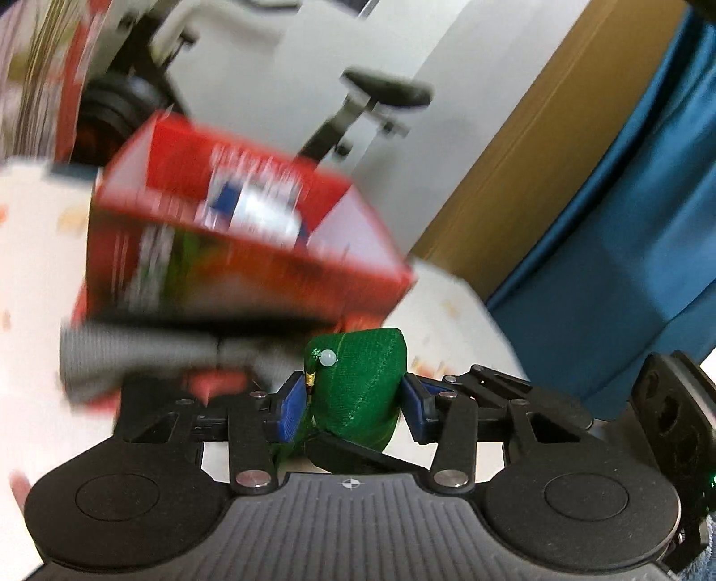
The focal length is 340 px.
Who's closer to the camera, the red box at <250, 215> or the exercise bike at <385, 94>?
red box
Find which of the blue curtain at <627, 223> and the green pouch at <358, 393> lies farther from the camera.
blue curtain
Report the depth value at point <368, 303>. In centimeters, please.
32.3
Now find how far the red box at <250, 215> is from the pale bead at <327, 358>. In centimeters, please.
30.2
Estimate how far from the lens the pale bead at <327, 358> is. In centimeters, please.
13.7
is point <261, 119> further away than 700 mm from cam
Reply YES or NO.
YES
